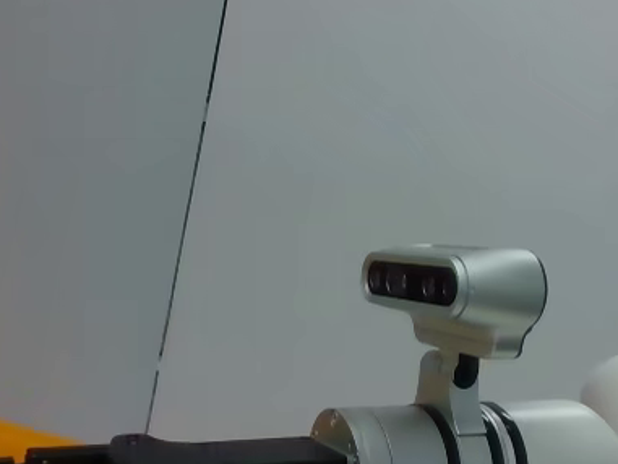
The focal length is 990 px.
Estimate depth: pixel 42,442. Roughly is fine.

Roughly 61 centimeters.

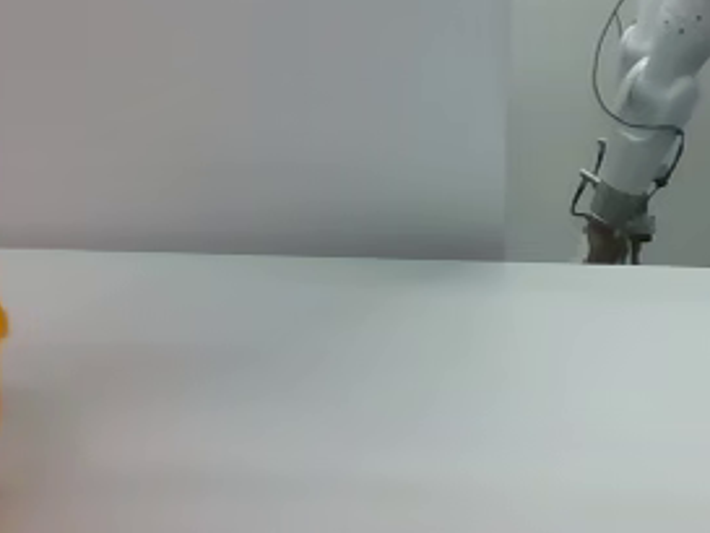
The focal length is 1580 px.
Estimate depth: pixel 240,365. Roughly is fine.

Roughly 66 centimeters.

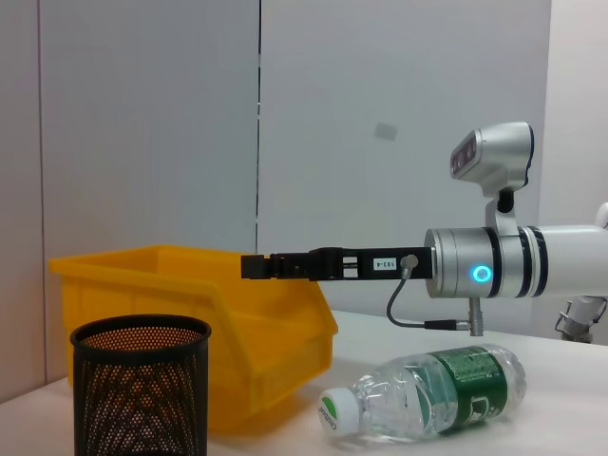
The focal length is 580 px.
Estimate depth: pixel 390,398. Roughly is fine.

Roughly 43 centimeters.

